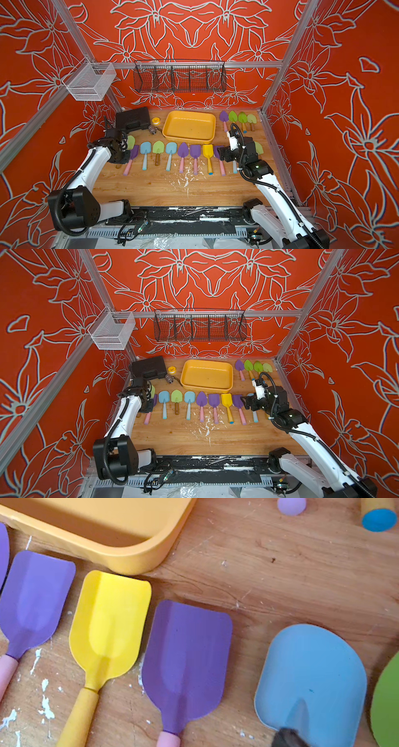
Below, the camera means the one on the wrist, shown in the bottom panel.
Operator: Let me check the distance from the spot at pixel (289, 683) to the purple shovel at (186, 662).
Robot: Roughly 8 centimetres
Operator: Tell me the distance between the camera and the purple shovel at (186, 662).
Robot: Roughly 30 centimetres
Operator: Is distance camera to the spot at pixel (294, 513) smaller than 20 centimetres?
Robot: No
Operator: From this vantage point, how far off is the spot at pixel (201, 531)?
Robot: Roughly 35 centimetres
Operator: Please determine how far apart the spot at pixel (78, 607) and the spot at pixel (294, 513) are.
Robot: Roughly 23 centimetres
Operator: How much deeper does the spot at pixel (353, 503) sit in the image than the spot at pixel (289, 683)?
Robot: Roughly 7 centimetres
Operator: what is distance of the spot at pixel (78, 607) to the camera
Robot: Roughly 30 centimetres
Operator: Depth of the spot at pixel (117, 679) from the viewer?
Robot: Roughly 30 centimetres
